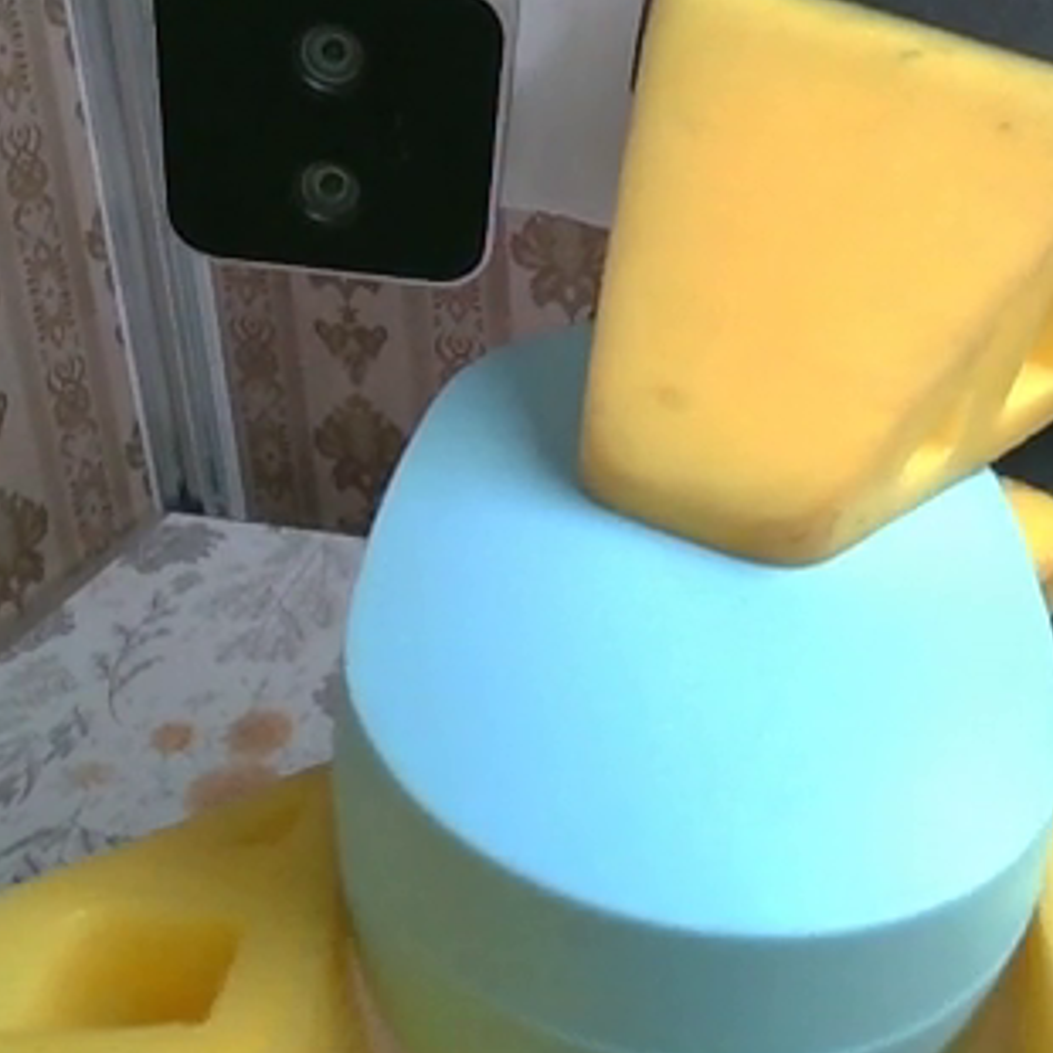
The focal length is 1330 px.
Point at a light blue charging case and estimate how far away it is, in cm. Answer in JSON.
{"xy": [694, 816], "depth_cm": 6.1}
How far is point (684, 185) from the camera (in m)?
0.08
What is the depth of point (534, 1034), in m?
0.06
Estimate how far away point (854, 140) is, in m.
0.08
